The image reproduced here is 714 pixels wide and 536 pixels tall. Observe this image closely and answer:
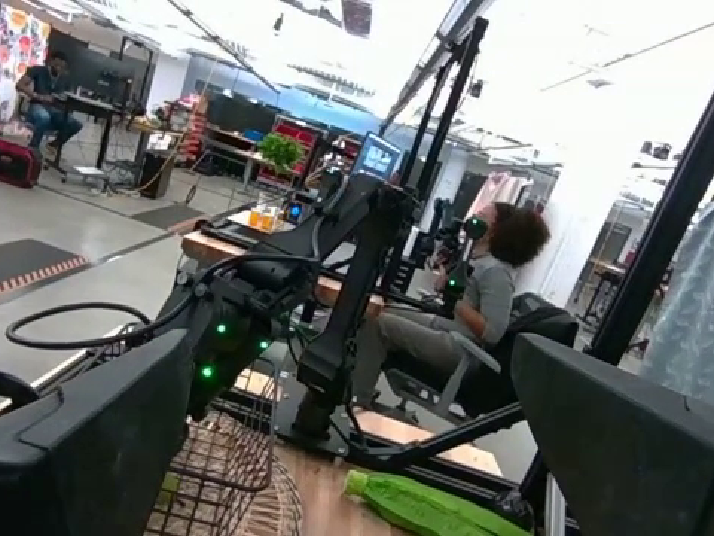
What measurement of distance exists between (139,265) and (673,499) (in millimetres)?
3724

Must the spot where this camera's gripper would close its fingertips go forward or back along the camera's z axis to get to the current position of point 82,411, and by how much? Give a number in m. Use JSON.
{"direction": "back", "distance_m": 0.046}

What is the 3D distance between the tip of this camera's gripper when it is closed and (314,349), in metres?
0.614

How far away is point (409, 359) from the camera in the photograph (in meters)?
2.107

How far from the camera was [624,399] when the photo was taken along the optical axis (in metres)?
0.077

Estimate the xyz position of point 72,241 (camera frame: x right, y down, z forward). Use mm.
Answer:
(-2111, -192, 3392)

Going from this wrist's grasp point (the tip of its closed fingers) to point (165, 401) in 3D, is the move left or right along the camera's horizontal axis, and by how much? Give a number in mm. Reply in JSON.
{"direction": "left", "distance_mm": 37}

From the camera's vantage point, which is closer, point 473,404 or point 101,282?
point 473,404

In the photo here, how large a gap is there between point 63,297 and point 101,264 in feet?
2.164

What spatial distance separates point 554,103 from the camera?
4.921 meters

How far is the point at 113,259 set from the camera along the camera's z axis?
3339 mm

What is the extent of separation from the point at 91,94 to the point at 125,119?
1.340ft

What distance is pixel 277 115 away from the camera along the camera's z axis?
207.31 inches

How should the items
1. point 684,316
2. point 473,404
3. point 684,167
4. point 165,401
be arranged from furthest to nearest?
point 684,316 > point 473,404 > point 684,167 > point 165,401

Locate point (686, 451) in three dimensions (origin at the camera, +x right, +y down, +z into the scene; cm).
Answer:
(4.3, 2.4, 6.6)

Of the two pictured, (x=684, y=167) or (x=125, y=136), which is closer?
(x=684, y=167)

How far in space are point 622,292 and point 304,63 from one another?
5.097 m

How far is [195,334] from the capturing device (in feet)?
1.507

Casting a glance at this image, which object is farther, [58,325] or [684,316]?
[684,316]

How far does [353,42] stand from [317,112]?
799 mm

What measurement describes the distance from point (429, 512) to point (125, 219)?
4.427m

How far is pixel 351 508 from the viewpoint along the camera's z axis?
2.103 feet

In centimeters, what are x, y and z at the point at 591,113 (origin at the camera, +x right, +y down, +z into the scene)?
(221.4, -146.5, 475.3)

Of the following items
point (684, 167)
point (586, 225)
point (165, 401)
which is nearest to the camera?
point (165, 401)

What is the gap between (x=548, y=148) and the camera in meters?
5.018

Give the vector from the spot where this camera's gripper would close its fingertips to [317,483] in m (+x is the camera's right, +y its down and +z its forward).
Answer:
(-0.058, 0.280, 0.554)

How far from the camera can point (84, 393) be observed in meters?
0.070
